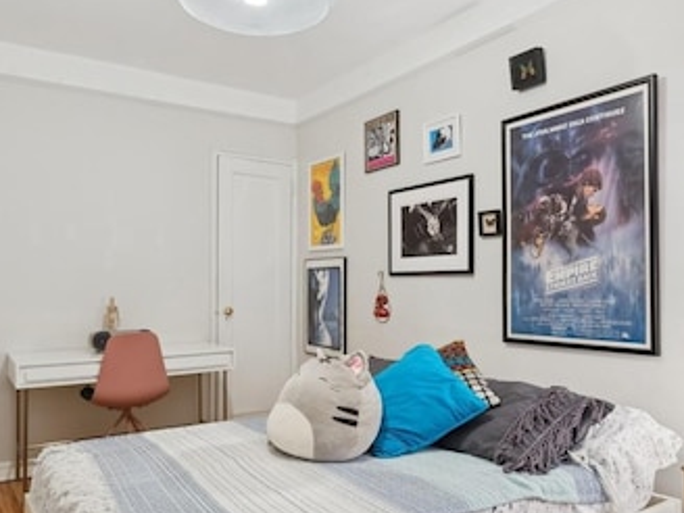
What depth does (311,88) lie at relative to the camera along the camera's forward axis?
4500 millimetres

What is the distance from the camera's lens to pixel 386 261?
12.7 feet

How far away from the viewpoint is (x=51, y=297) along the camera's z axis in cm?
376

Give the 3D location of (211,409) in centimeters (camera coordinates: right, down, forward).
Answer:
(-93, 110, 428)

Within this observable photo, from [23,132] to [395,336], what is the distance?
2.58 metres

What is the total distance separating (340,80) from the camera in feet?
13.9

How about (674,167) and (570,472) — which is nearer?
(570,472)

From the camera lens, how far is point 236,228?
4502mm

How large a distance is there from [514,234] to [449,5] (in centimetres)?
121

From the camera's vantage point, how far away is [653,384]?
2.45 metres

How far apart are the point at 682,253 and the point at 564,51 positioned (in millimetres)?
1054

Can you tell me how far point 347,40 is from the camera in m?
3.66

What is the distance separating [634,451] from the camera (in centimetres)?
210

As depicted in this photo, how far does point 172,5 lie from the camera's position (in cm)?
317

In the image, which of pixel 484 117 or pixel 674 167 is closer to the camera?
pixel 674 167

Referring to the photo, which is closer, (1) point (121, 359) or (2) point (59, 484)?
(2) point (59, 484)

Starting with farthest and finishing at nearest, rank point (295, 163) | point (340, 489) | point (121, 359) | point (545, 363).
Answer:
point (295, 163) → point (121, 359) → point (545, 363) → point (340, 489)

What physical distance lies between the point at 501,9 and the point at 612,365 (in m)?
1.75

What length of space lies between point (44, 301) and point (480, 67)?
2870 millimetres

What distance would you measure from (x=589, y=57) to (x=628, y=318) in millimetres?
1121

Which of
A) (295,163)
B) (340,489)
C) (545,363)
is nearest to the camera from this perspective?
(340,489)

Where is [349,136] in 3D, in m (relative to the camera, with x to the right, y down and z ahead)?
(0.04, -0.79, 4.23)

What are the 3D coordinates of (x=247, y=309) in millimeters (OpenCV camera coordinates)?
(-705, 401, 4504)
